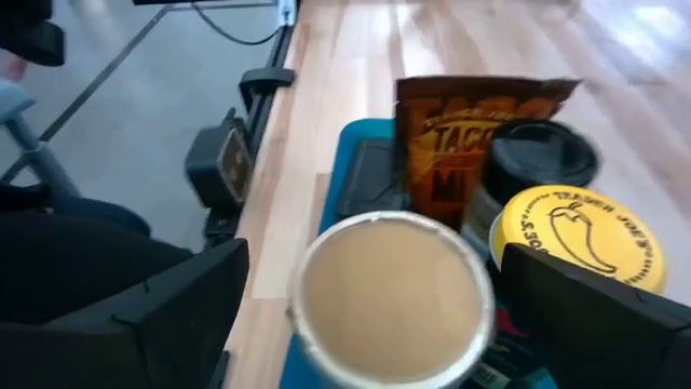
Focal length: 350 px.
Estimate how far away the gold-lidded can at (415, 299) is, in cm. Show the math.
Physical span ≈ 6.0 cm
Opposite edges: (290, 299), (492, 299)
Apparent span = 492 − 290 = 202 px
Distance from the camera = focal length × physical span ÷ apparent span = 350 × 6.0 ÷ 202 = 10.4 cm
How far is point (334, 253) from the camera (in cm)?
11.4
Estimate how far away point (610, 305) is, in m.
0.07
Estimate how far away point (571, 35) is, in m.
0.43
